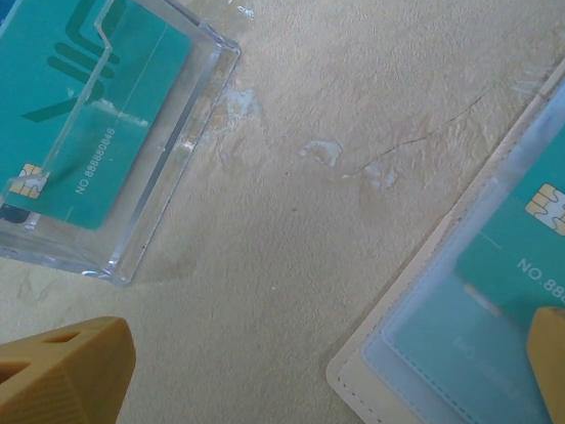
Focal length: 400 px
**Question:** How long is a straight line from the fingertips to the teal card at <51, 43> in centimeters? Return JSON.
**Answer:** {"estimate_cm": 13.5}

